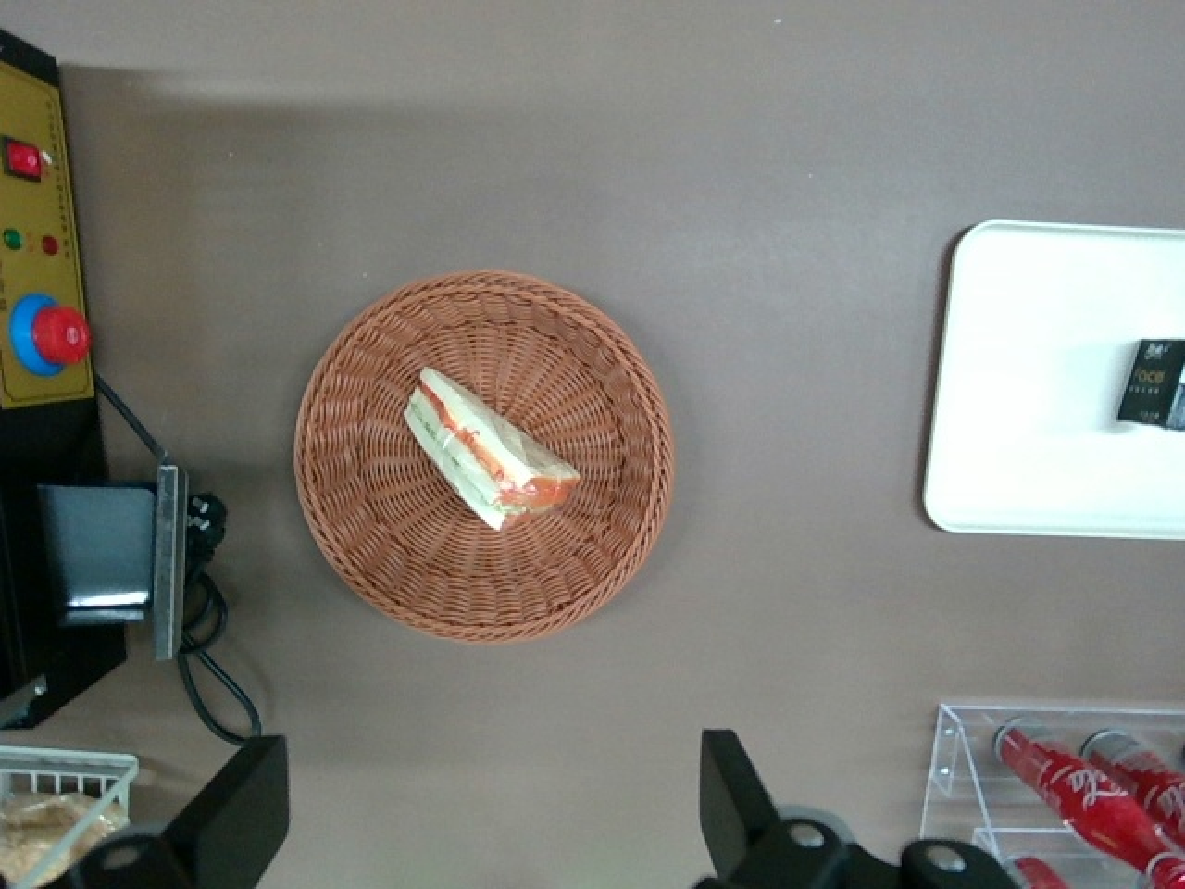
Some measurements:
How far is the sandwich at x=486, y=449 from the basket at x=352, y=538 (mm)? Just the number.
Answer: 146
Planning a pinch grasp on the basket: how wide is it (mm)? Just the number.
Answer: 295
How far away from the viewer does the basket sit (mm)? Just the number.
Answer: 584
